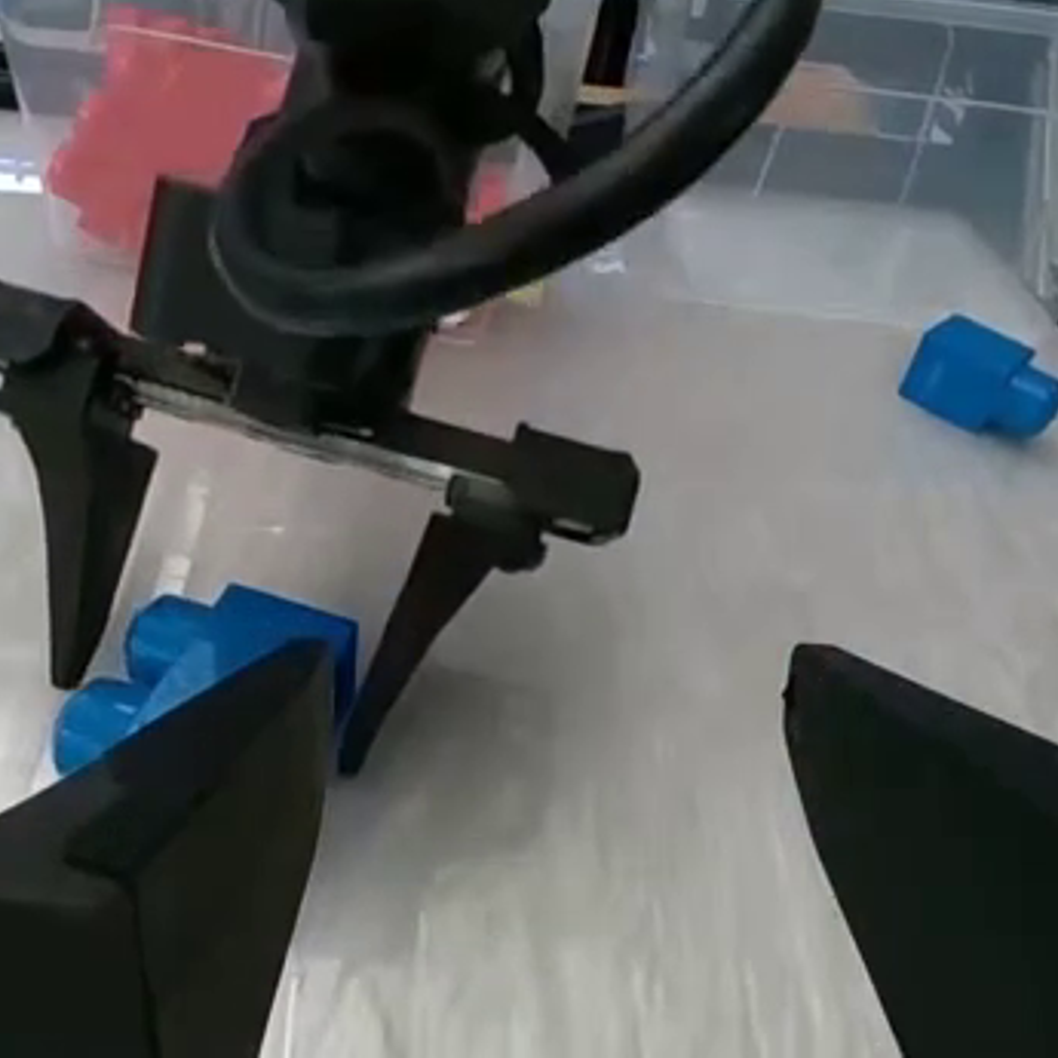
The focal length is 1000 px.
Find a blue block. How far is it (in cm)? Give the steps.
Position in the image: (973, 381)
Endpoints: (919, 350), (1053, 417)
Size in the image = √((1053 − 919)² + (417 − 350)²) = 150 px
Physical size ≈ 5.9 cm
Distance = focal length × physical size ÷ size in the image = 1000 × 5.9 ÷ 150 = 39.3 cm
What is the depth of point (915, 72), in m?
0.39
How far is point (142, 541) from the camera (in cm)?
32.3
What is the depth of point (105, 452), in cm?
25.6
